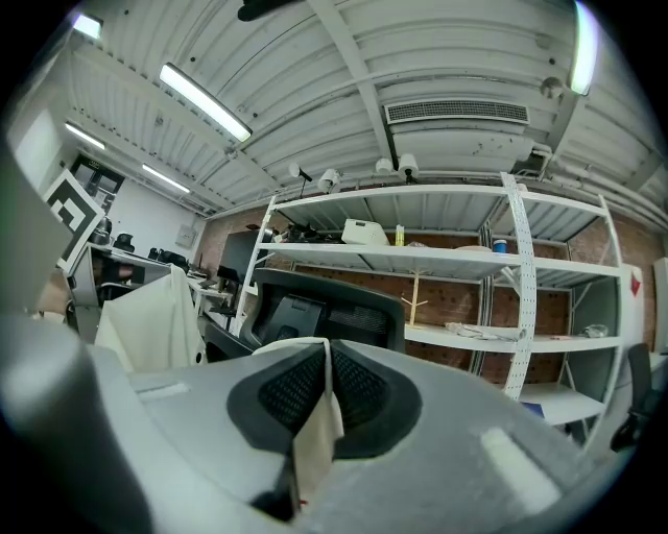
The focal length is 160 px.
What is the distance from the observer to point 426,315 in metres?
1.17

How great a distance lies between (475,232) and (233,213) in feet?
14.26

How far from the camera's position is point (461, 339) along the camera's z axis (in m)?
0.53

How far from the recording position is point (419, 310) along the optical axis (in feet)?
3.96

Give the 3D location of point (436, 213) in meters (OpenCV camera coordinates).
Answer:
(0.808, -0.382, 1.028)

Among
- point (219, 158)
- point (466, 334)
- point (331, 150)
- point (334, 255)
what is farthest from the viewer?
point (219, 158)

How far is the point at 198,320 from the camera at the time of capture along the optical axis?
236.6 cm

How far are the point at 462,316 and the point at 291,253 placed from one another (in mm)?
1574

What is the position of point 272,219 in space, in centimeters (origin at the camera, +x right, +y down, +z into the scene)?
(-94.7, -73.4, 247.6)

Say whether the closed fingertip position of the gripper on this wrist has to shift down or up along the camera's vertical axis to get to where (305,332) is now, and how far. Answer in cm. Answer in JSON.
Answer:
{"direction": "down", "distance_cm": 3.3}

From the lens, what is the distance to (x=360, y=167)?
6.428 ft

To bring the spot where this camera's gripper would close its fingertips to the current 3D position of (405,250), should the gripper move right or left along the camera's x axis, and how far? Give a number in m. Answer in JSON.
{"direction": "right", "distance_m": 0.409}

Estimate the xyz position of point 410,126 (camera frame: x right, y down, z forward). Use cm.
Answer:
(70.1, -119.2, 101.8)

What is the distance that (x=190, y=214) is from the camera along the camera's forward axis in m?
3.79

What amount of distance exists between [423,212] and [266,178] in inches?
97.82

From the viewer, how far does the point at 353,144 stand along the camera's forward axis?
5.329 feet

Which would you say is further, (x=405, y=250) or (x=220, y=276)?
(x=220, y=276)

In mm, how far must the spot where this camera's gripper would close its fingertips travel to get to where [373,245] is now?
834

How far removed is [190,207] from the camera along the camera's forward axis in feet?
11.66

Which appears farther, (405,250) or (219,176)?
(219,176)

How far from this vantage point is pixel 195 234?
13.239 feet

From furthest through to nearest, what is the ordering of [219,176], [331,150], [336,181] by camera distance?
[219,176] > [331,150] > [336,181]

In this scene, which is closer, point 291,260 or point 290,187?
point 291,260

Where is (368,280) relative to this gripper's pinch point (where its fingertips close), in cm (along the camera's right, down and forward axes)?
(38.3, 10.5, 138.2)

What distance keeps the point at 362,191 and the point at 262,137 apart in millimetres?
1742

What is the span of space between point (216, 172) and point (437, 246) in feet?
12.38

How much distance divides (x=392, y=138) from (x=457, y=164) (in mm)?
696
